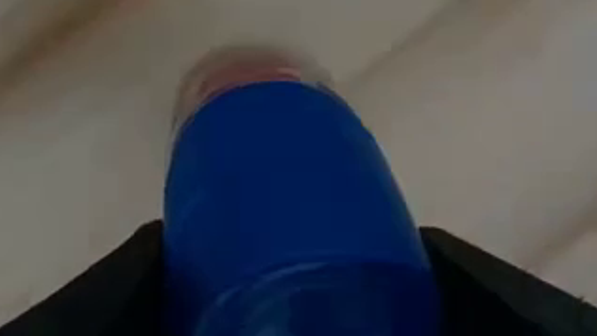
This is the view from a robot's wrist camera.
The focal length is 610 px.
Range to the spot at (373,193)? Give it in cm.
9.0 centimeters from the camera.
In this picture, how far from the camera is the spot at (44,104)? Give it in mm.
It's 198 millimeters away.
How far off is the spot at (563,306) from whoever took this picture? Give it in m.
0.078 meters or so.
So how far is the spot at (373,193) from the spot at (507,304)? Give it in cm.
The distance is about 2.3 centimeters.
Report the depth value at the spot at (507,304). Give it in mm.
78 millimeters or so.
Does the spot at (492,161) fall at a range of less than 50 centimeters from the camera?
Yes.
